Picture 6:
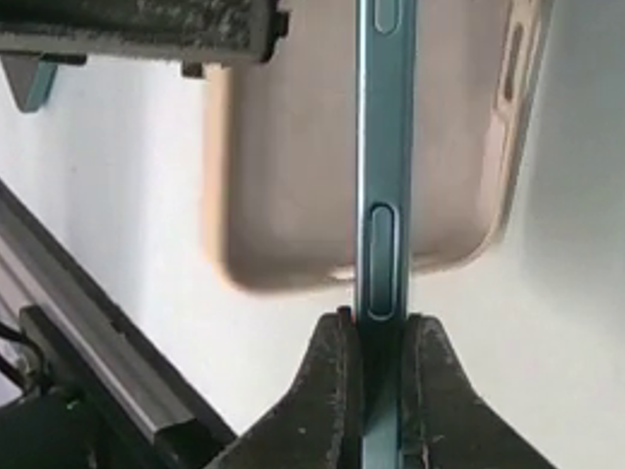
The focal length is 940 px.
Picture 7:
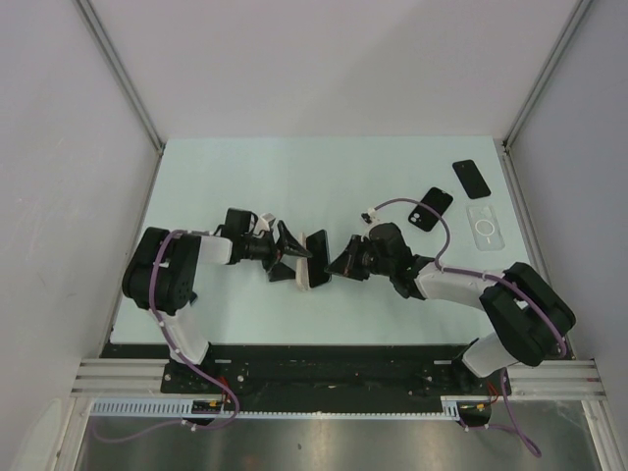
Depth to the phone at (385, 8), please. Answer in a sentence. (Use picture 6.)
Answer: It's roughly 121 mm from the lens.
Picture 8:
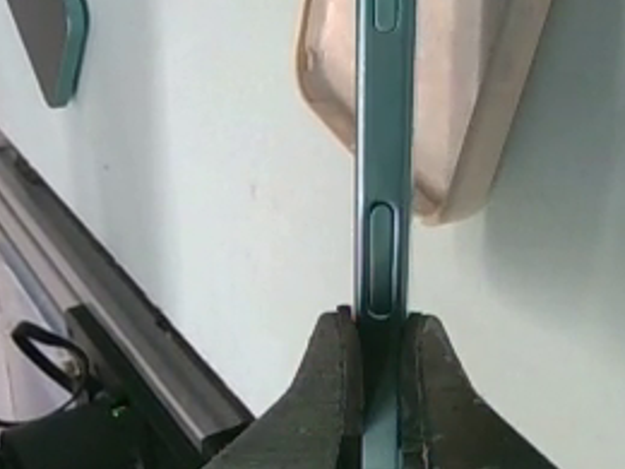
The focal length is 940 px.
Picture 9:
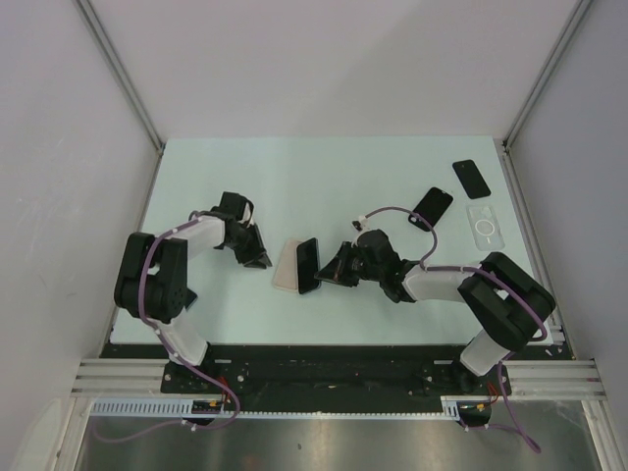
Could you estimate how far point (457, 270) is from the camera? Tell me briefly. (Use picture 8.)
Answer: Roughly 232 mm from the viewpoint.
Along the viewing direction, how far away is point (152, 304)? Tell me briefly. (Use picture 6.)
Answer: Around 428 mm.
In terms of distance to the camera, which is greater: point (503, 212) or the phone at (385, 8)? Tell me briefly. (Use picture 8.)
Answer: Point (503, 212).
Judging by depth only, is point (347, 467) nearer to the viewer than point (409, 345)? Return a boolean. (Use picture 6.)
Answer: true
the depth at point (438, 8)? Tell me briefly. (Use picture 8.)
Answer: 216 mm from the camera.
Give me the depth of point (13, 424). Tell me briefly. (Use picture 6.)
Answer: 466 mm.
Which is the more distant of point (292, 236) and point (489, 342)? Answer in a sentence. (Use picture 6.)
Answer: It would be point (489, 342).
